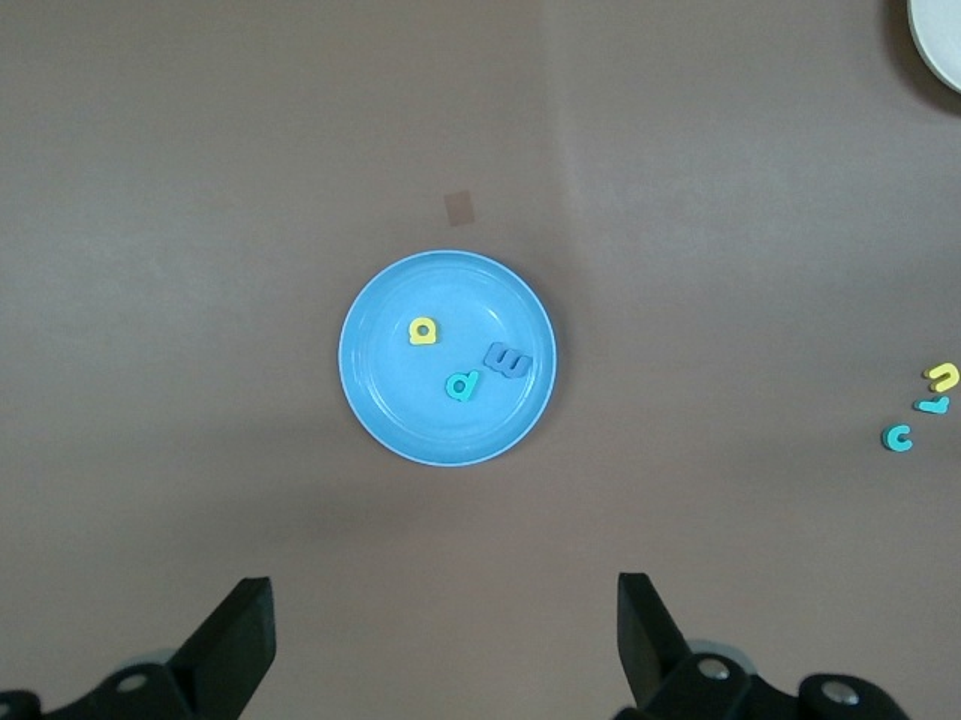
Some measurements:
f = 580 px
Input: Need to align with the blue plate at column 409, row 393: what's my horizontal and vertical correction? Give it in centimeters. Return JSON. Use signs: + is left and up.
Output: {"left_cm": 6.2, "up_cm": 0.2}
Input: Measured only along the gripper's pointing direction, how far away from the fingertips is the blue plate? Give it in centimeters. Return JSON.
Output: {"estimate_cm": 39.0}
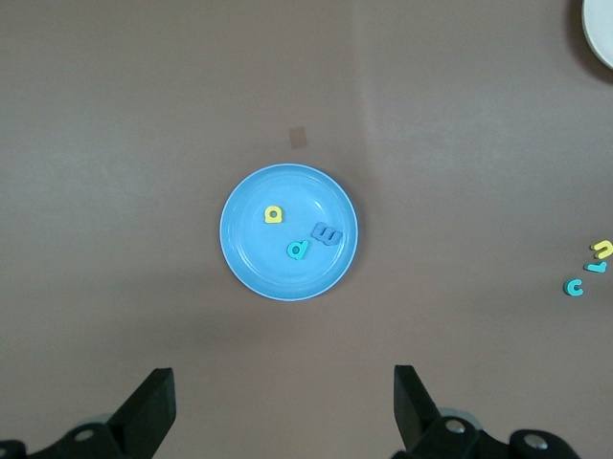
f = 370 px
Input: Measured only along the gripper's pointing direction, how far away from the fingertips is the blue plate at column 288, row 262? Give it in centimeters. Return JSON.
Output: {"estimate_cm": 39.1}
